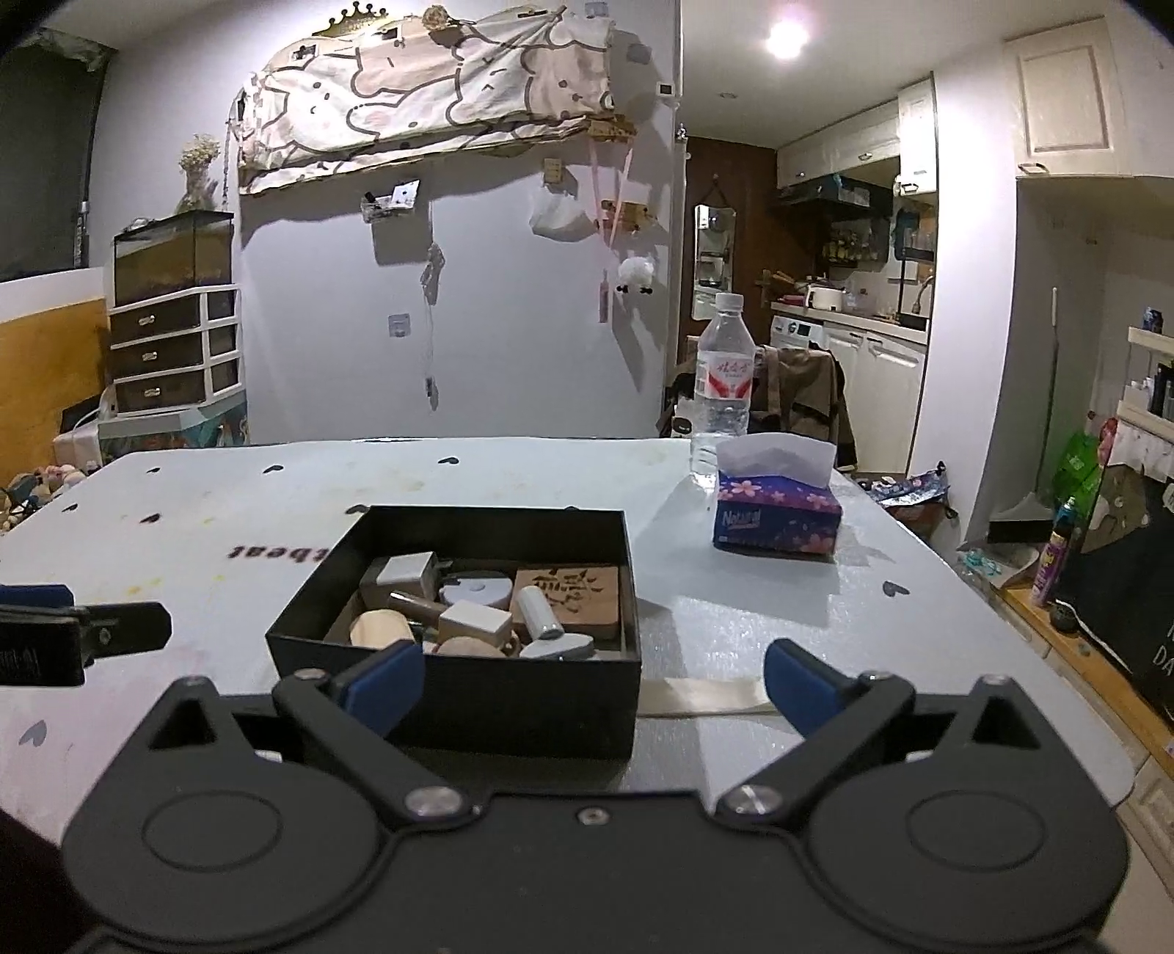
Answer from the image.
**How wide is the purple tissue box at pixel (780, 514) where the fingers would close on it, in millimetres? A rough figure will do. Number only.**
66

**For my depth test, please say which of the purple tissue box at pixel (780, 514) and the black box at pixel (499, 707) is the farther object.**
purple tissue box

